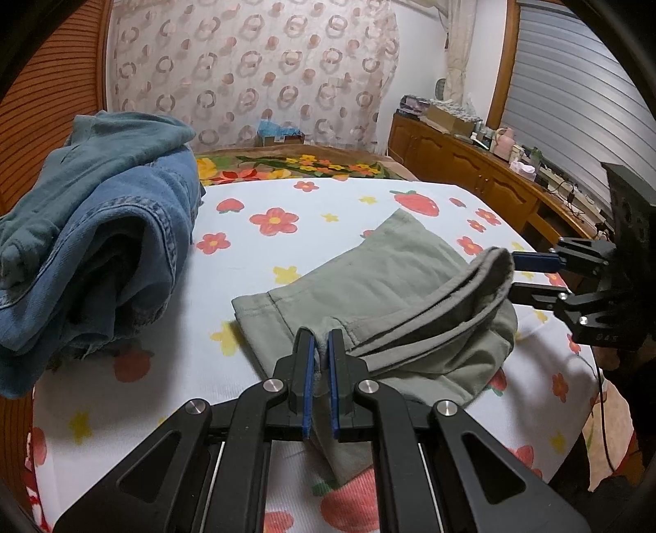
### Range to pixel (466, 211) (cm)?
39.7 centimetres

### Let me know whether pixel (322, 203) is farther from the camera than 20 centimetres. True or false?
true

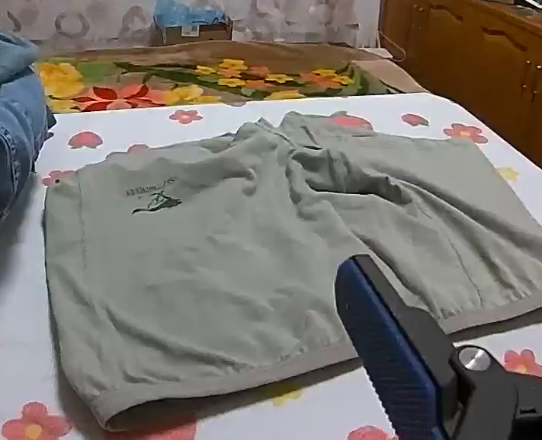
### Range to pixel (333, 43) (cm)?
235.3 centimetres

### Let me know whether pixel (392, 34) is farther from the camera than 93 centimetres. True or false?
true

